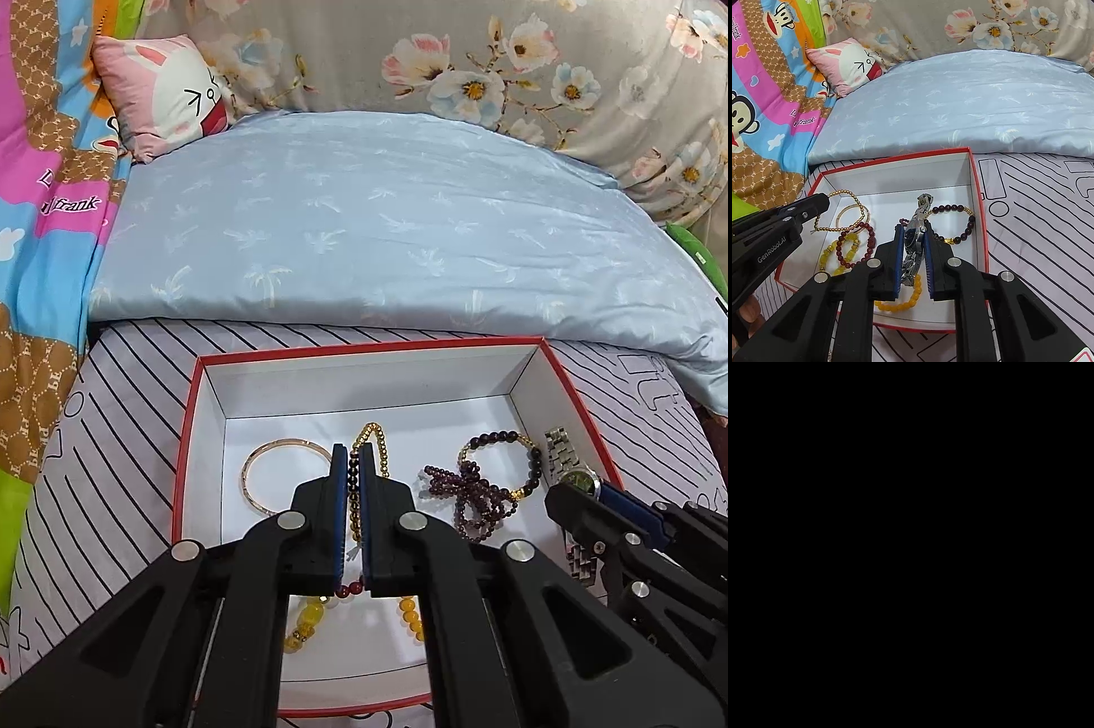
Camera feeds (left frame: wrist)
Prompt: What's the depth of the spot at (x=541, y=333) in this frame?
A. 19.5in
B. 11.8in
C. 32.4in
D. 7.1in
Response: B. 11.8in

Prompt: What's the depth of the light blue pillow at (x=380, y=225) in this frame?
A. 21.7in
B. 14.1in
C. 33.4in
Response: B. 14.1in

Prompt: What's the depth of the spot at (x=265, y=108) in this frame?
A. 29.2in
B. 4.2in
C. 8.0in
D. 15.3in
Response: A. 29.2in

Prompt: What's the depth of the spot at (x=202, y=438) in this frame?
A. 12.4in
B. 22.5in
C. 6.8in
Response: C. 6.8in

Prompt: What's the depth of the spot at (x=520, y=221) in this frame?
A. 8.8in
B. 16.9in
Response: B. 16.9in

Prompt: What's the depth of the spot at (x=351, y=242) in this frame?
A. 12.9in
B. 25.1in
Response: A. 12.9in

